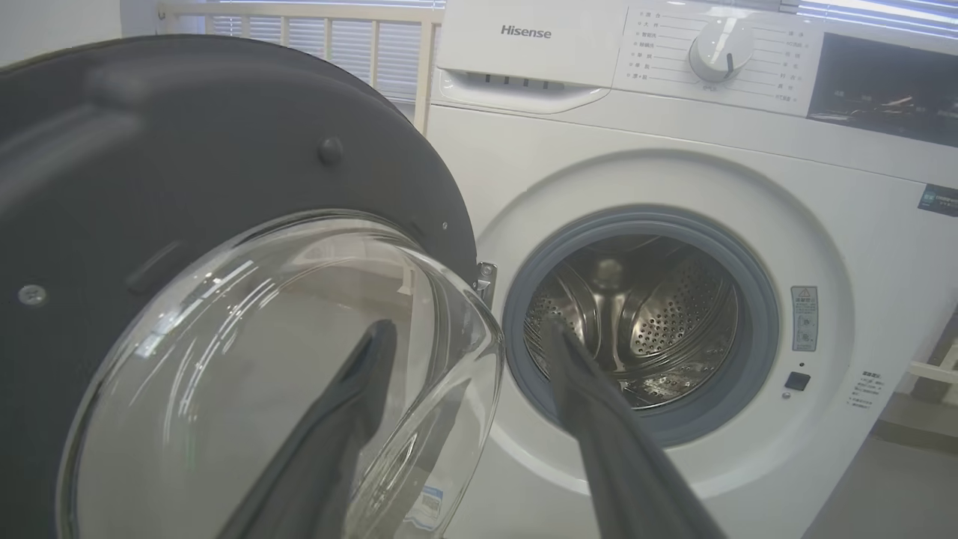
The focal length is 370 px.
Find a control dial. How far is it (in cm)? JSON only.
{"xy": [723, 47], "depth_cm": 33.5}
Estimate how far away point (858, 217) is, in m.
0.343
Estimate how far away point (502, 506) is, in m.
0.551
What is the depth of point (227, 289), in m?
0.170
